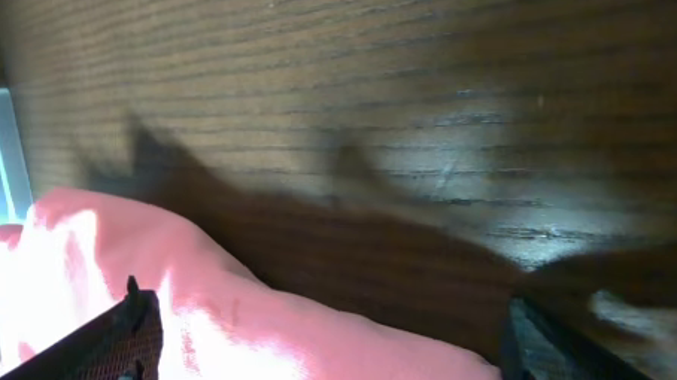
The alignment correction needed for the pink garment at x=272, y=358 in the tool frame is 12 millimeters to the left and 5 millimeters down.
